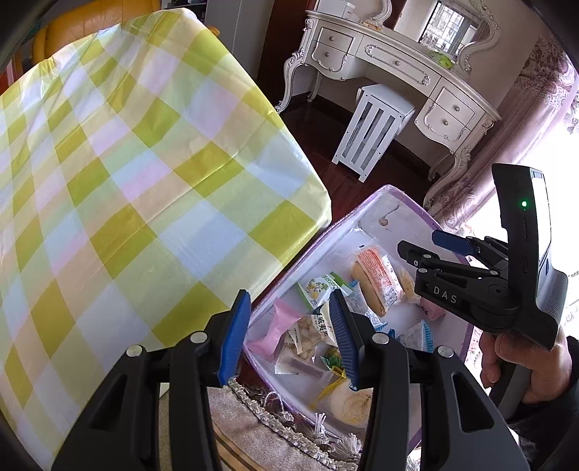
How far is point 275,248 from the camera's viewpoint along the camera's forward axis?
188 millimetres

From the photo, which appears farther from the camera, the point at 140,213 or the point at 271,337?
the point at 271,337

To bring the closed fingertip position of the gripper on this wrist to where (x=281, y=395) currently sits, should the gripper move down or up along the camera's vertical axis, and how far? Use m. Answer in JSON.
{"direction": "down", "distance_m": 0.089}

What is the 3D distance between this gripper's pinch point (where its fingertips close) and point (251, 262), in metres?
0.06

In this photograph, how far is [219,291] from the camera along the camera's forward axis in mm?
159

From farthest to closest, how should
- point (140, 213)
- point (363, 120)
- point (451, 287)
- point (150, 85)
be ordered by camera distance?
point (363, 120)
point (150, 85)
point (140, 213)
point (451, 287)

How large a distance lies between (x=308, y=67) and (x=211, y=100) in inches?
59.34

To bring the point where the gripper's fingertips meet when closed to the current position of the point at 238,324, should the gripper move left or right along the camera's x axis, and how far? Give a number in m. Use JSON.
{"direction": "left", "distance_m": 0.023}

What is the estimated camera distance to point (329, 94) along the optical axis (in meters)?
1.48

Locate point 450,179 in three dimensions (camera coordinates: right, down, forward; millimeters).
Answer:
(891, -339, 974)

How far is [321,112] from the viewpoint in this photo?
1.55m

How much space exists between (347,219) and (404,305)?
7.77 inches

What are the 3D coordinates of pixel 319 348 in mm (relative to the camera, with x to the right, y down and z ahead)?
(39, 143, 271)

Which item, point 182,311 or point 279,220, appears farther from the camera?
point 279,220

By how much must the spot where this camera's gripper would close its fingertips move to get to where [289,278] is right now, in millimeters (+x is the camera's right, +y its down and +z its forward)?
(0, 3, 97)

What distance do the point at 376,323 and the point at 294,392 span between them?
141 mm

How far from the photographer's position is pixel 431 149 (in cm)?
130.7

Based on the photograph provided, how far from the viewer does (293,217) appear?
208mm

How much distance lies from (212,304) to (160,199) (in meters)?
0.11

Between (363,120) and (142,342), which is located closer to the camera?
(142,342)

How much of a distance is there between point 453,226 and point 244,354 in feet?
3.92

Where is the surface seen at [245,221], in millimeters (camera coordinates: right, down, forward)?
(-40, -17, 193)

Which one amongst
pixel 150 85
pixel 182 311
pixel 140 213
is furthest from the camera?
pixel 150 85

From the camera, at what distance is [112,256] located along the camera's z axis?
0.15 metres

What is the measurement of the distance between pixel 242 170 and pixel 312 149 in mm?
1147

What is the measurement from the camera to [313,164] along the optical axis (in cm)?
117.7

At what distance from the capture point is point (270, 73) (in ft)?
4.04
